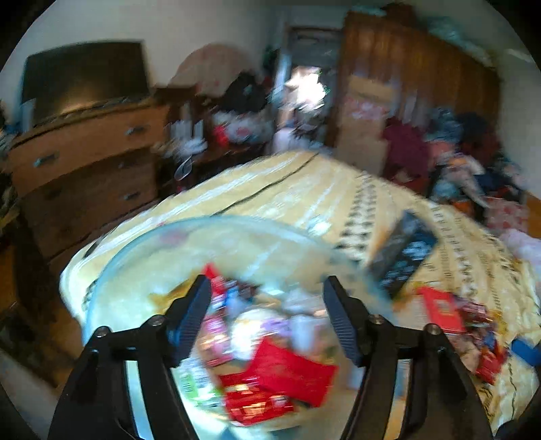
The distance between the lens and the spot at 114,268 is 0.186 meters.
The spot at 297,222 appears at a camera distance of 0.591 meters.
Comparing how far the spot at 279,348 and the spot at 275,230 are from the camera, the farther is the spot at 275,230.
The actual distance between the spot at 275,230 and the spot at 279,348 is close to 0.190 meters.
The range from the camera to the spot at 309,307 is 0.296 meters.
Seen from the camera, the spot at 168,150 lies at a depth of 1.139 meters.
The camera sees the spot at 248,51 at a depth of 1.744 meters.
